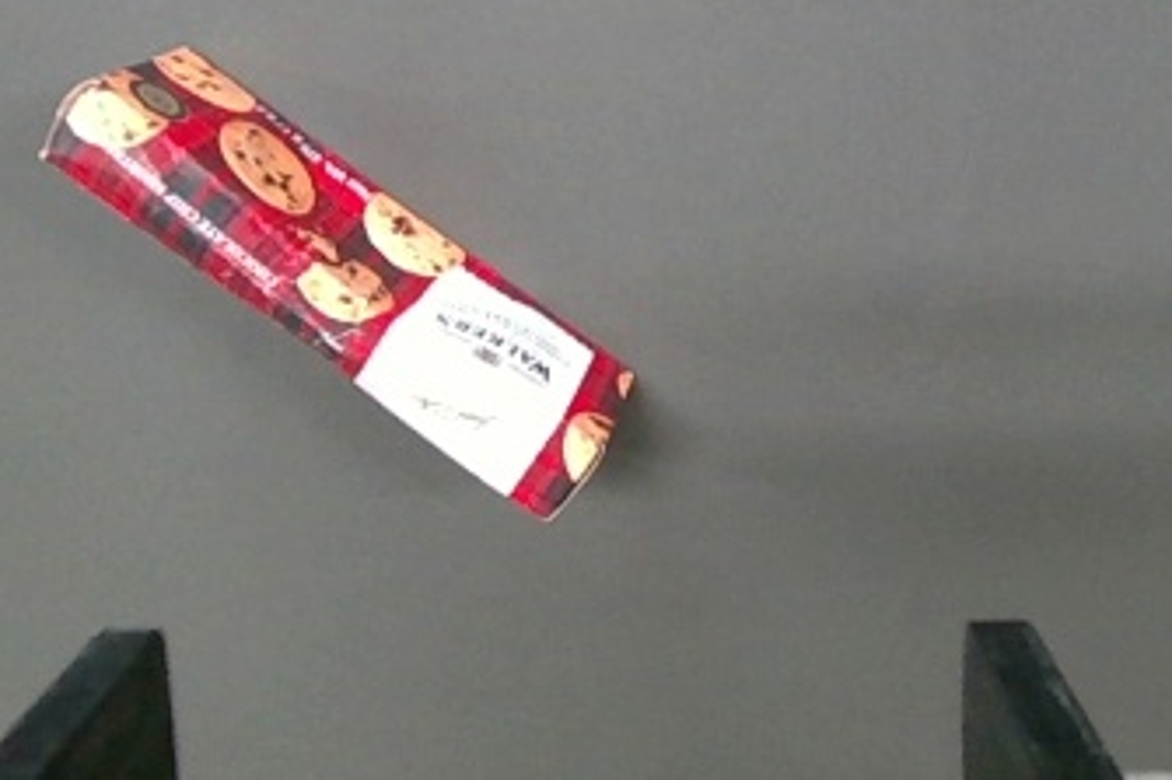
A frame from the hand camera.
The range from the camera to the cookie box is 487 mm.
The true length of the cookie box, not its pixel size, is 240 mm.
